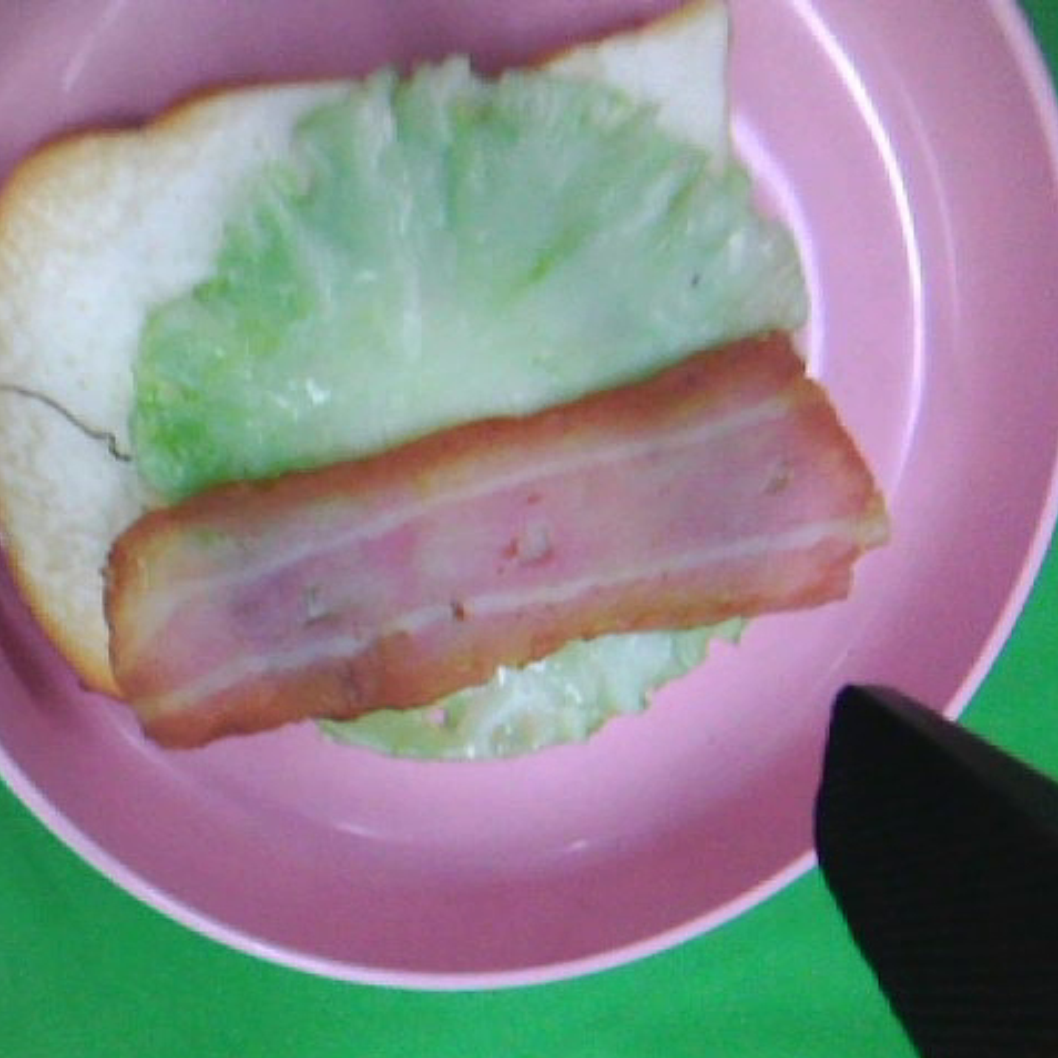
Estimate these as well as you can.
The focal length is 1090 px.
Would the bacon strip at (704, 493) make it through a 11 cm-wide passage? True or false?
Answer:
True.
Can you estimate how long the bacon strip at (704, 493) is? Reply in plain English.
Answer:
I make the bacon strip at (704, 493) about 13.6 cm.
What depth does the camera see the bacon strip at (704, 493) at? Reply in plain English.
Answer:
That's 19.4 cm.
